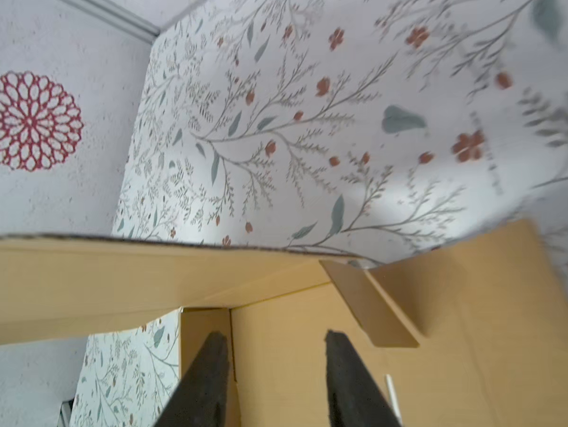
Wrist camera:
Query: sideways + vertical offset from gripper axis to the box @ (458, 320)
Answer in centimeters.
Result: Move 9.4 cm right and 5.1 cm down.
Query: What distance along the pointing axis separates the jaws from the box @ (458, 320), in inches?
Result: Roughly 2.1 in.
